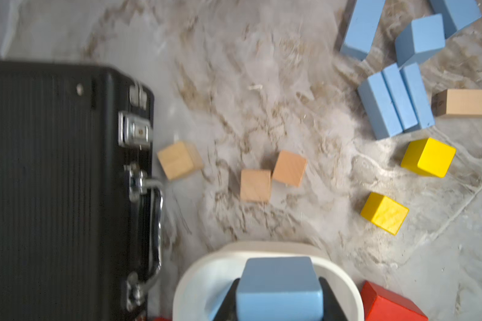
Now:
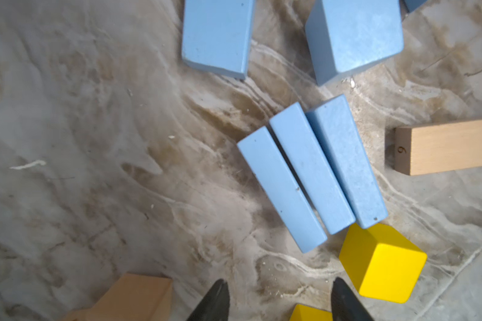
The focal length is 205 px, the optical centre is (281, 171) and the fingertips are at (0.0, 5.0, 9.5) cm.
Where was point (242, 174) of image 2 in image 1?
[353, 106]
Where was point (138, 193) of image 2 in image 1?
[299, 108]
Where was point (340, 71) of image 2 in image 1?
[416, 52]
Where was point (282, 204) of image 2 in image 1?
[382, 108]
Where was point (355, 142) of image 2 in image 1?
[420, 85]
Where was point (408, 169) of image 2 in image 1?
[445, 111]
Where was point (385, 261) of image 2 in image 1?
[432, 148]
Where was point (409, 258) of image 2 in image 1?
[445, 149]
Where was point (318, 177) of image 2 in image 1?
[402, 99]
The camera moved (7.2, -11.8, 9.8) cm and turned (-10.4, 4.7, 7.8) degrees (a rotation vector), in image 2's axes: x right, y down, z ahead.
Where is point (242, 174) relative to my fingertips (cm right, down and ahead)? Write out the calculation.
In image 1: (353, 106)
Lens distortion: small, but non-square pixels can throw off triangulation
Estimated depth ≈ 11.9 cm
Right of the camera = (x - centre x) · depth / focal length = (242 - 281) · 11.9 / 205 = -2.3 cm
Down from the camera = (y - centre y) · depth / focal length = (174 - 171) · 11.9 / 205 = 0.2 cm
Offset = (right, down, depth) - fingertips = (-2.3, 0.2, 11.9) - (0.0, 5.0, 9.5) = (-2.3, -4.8, 2.4) cm
Between the fingers? no
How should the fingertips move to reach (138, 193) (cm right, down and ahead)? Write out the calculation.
In image 1: (299, 108)
Lens distortion: small
Corrected for the turn = (299, 108) rotated by (10.4, -4.7, -7.8) degrees = (271, 64)
Shift in x = 271 - 138 = 133 px
Pixels from centre = 271 - 281 = -10 px
Depth = (focal length · move right - pixels from centre · move ahead) / shift = (205 · 7.2 - (-10) · 9.8) / 133 = (1476 - (-98)) / 133 = 1574 / 133 = 11.8 cm
Right of the camera = (x - centre x) · depth / focal length = (138 - 281) · 11.8 / 205 = -8.2 cm
Down from the camera = (y - centre y) · depth / focal length = (193 - 171) · 11.8 / 205 = 1.3 cm
Offset = (right, down, depth) - fingertips = (-8.2, 1.3, 11.8) - (0.0, 5.0, 9.5) = (-8.2, -3.7, 2.3) cm
Between the fingers? no
